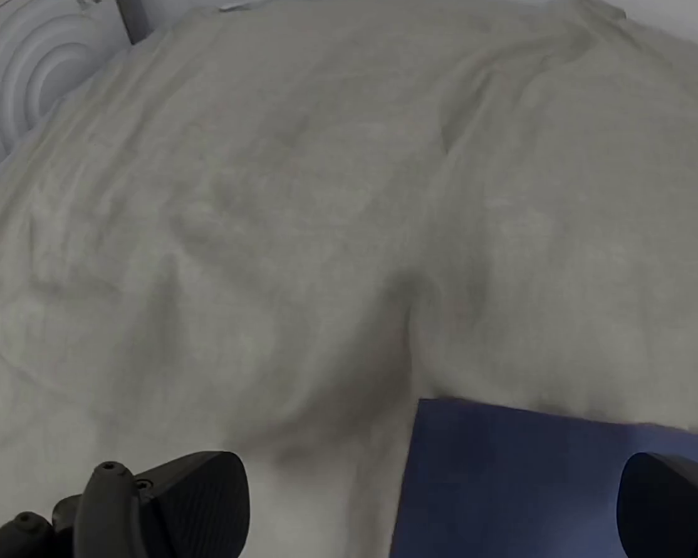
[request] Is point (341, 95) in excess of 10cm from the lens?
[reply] yes
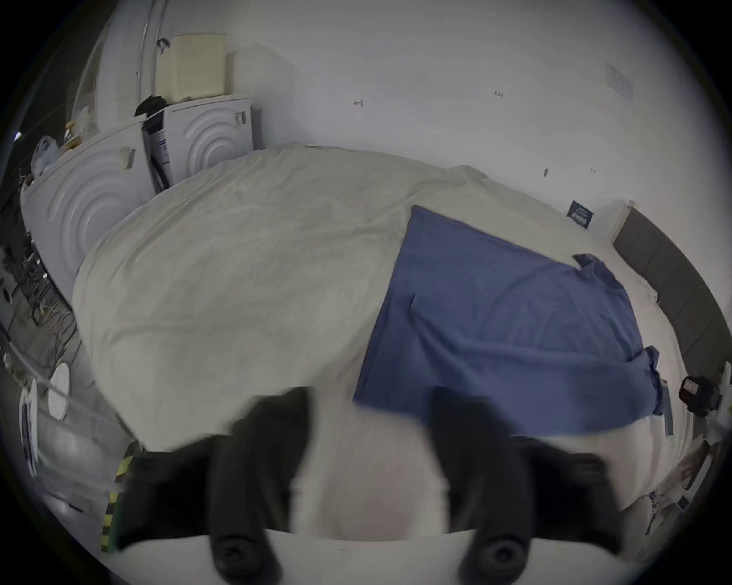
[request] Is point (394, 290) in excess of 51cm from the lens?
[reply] no
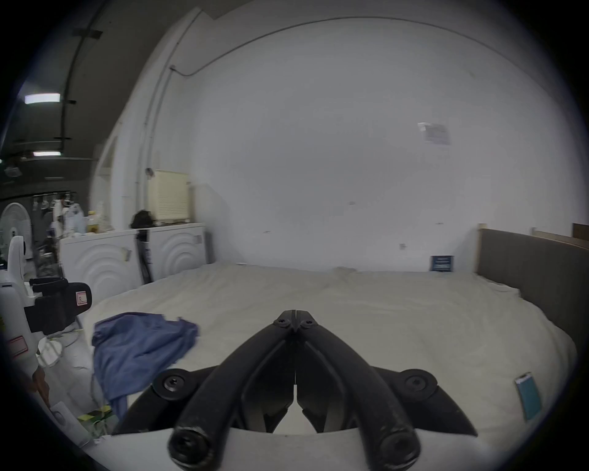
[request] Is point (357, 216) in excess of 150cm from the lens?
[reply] no
